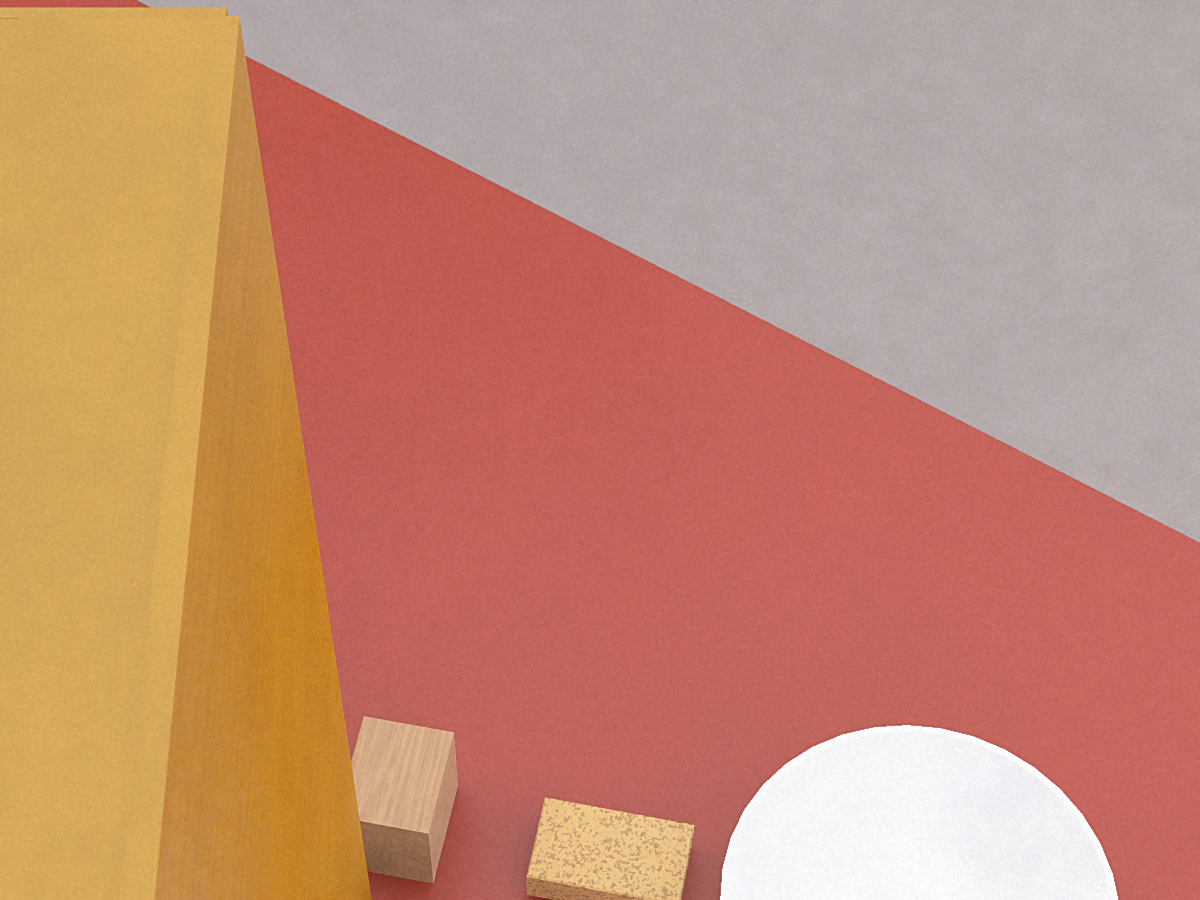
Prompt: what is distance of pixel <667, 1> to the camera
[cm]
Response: I'd say 234 cm.

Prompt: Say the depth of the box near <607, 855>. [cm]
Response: It's about 108 cm away.

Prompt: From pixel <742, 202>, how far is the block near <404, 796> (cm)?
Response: The distance is about 122 cm.

